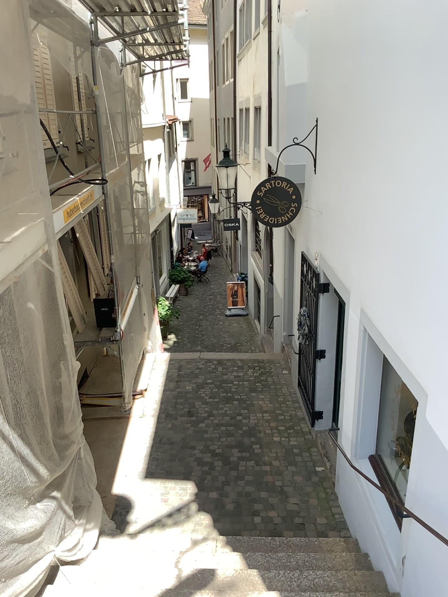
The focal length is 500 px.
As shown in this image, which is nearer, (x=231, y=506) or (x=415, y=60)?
(x=415, y=60)

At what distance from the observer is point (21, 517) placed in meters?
2.80

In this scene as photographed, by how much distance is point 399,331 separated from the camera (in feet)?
10.2

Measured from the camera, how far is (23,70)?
2848 mm

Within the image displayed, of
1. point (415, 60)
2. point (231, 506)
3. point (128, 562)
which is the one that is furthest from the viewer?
point (231, 506)

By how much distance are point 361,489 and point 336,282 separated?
1.90 meters

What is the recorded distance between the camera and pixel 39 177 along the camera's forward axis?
3219mm

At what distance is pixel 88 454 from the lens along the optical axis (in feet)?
15.1

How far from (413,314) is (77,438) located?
3.02 meters

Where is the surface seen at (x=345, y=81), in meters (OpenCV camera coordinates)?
(1.00, -1.79, 4.14)

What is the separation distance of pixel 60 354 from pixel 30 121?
5.54 ft

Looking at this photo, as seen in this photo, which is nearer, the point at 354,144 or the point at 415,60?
the point at 415,60

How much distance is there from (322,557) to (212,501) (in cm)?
132

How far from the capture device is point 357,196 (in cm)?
389

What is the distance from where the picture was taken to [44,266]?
338 centimetres

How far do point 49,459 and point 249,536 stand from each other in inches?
79.5

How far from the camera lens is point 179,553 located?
4012 mm

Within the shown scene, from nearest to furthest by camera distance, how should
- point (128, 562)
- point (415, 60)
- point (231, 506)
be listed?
point (415, 60) < point (128, 562) < point (231, 506)

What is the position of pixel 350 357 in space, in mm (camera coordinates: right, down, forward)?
(1147, 551, 4566)

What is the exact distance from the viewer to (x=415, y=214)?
279 centimetres

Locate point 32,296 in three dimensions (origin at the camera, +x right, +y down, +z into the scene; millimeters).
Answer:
(-1215, -4, 3145)

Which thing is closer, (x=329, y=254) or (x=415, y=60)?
(x=415, y=60)

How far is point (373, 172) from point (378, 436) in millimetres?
2220
